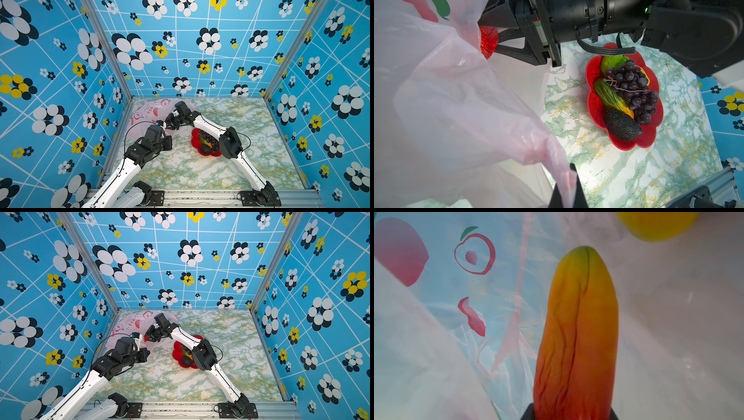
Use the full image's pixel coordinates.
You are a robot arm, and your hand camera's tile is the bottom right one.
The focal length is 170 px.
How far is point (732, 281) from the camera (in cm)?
9.4
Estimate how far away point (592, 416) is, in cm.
7.2
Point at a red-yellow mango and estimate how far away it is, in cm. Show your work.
Pixel: (578, 337)
Opposite edges: (538, 355), (615, 365)
Size in pixels = √((615 − 538)² + (365 − 355)²) = 78 px
Real size ≈ 3.6 cm
Depth = focal length × real size / size in pixels = 170 × 3.6 / 78 = 7.8 cm
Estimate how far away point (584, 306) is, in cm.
7.8
